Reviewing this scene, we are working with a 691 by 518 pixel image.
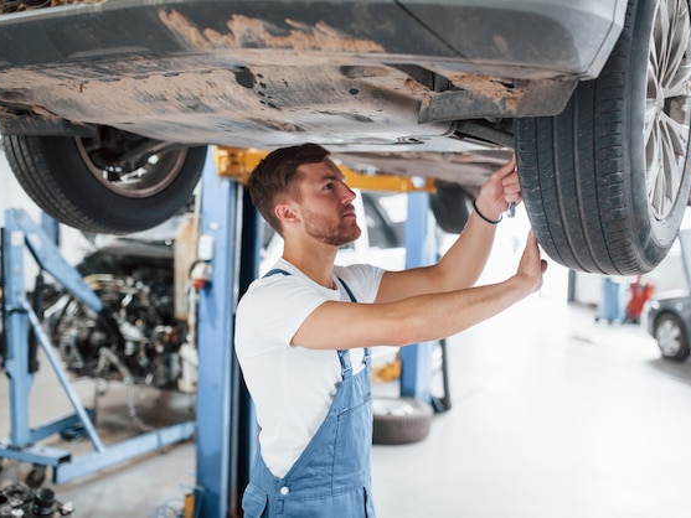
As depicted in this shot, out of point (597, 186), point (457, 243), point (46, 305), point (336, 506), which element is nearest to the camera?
point (597, 186)

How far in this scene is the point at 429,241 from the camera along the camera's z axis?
4749 millimetres

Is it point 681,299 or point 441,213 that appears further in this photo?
point 681,299

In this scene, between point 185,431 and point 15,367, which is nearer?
point 15,367

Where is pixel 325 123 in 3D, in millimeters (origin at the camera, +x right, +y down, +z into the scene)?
(-48, -330, 1576)

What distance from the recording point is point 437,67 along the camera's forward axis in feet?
3.35

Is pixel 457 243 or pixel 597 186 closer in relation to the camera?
pixel 597 186

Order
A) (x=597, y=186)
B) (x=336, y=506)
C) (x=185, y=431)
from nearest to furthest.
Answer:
(x=597, y=186)
(x=336, y=506)
(x=185, y=431)

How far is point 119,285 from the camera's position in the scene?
5.16 metres

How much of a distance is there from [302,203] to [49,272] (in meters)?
2.54

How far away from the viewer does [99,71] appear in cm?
120

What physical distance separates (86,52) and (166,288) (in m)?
4.23

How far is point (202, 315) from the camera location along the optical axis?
316 cm

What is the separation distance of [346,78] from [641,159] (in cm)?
56

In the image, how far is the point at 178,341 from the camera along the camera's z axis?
4788mm

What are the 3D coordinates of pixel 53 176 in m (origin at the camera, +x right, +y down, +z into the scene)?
(-0.91, -0.26, 2.03)

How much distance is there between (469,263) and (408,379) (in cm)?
308

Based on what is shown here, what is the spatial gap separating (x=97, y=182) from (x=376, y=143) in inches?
38.4

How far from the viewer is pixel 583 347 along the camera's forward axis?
26.5 ft

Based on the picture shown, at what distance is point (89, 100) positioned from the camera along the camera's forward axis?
1517mm

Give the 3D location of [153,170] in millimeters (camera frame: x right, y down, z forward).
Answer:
(-734, -339, 2487)

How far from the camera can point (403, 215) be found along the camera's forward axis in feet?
20.5

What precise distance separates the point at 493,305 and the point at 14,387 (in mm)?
3037
